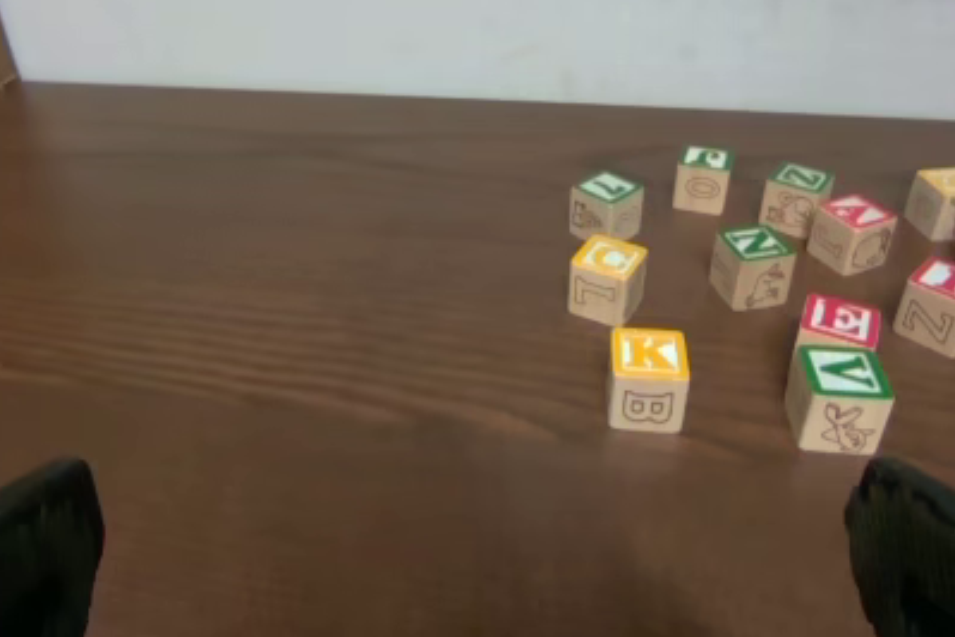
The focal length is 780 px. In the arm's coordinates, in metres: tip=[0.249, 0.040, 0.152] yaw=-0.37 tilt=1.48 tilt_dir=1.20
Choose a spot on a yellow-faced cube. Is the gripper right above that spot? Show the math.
Yellow-faced cube: pixel (649, 360)
Spot straight below the gripper: below the picture
Error right in the picture ≈ 0.072 m
Error up in the picture ≈ 0.177 m
Picture right, in the arm's axes = (cos(yaw), sin(yaw)) = (cos(-0.37), sin(-0.37)) = (0.932, -0.362)
Picture up, in the arm's axes = (-sin(yaw), cos(yaw)) = (0.362, 0.932)
Move = error right × picture right + error up × picture up = 0.072 × (0.932, -0.362) + 0.177 × (0.362, 0.932) = (0.131, 0.139) m
New position = tip + move = (0.249, 0.040) + (0.131, 0.139) = (0.380, 0.179) m
Distance to move = √(0.131² + 0.139²) = 0.191 m
Lined up (within 0.02 m)? 0.191 ≥ 0.02, so no
